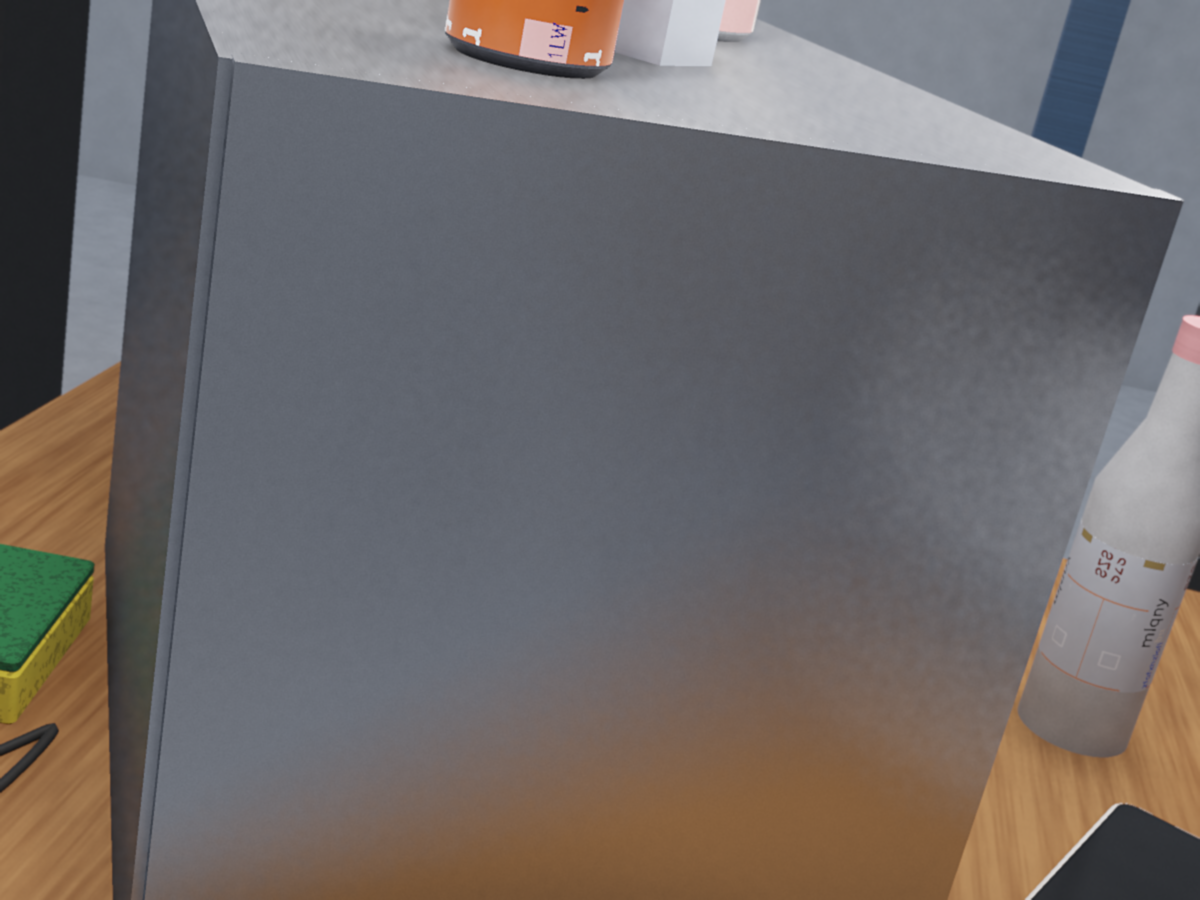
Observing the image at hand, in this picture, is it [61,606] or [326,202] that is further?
[61,606]

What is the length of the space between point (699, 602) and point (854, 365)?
9.0 cm

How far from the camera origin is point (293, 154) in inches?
15.77

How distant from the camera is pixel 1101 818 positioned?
74.7cm

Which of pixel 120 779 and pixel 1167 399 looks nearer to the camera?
pixel 120 779

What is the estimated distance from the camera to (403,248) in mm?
419

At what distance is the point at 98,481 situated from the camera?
2.913 ft

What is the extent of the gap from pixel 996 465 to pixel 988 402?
0.94 inches

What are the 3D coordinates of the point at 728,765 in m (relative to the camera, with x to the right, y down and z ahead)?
(0.044, 0.107, 0.526)

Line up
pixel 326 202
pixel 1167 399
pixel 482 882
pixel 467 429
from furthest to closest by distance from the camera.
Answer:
pixel 1167 399 > pixel 482 882 > pixel 467 429 > pixel 326 202

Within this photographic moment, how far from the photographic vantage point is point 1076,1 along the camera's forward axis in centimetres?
246.3

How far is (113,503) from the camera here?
75.7cm

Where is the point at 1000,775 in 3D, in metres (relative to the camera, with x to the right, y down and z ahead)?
(0.202, 0.164, 0.780)

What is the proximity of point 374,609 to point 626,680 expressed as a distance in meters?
0.089

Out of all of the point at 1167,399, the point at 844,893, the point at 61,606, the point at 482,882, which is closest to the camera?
the point at 482,882

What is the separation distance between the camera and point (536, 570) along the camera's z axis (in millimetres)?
473

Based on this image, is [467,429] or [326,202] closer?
[326,202]

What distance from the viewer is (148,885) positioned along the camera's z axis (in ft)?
1.569

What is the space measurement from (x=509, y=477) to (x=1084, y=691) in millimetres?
461

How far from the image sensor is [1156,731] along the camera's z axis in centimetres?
85.8

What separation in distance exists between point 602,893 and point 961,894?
21.8 cm

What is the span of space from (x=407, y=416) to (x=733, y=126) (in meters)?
0.126

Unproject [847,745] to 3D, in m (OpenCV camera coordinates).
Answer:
(0.086, 0.103, 0.538)
